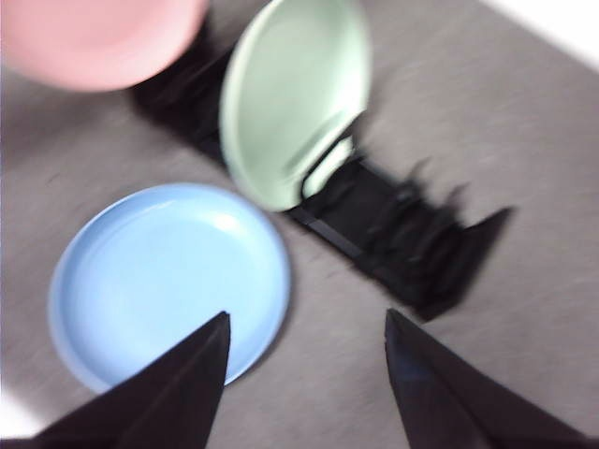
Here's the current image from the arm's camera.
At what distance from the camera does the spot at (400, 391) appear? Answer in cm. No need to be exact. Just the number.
11
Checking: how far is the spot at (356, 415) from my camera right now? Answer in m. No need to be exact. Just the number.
0.38
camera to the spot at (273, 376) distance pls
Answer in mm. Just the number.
383
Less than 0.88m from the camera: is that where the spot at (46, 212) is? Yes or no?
yes
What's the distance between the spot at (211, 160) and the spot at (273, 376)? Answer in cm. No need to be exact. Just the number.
24
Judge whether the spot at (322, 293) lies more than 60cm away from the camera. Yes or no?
no
